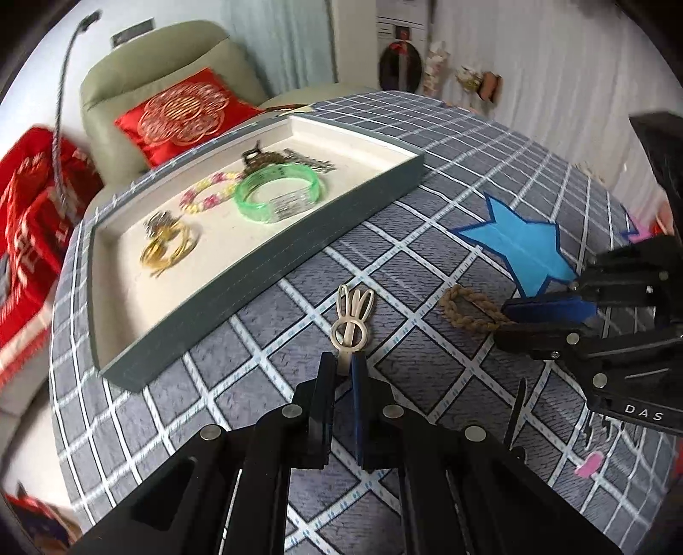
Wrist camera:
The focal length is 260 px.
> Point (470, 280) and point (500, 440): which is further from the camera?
As for point (470, 280) and point (500, 440), the farther away is point (470, 280).
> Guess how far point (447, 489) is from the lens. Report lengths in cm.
The range from the camera to point (447, 489) is 4.6 centimeters.
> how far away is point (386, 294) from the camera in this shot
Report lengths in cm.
The picture puts point (386, 294) at a depth of 15.7 centimeters.
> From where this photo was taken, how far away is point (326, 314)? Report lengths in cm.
As far as I can tell, point (326, 314) is 15.1 centimeters from the camera.
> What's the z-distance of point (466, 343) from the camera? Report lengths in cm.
Looking through the camera, point (466, 343) is about 13.5 centimeters away.
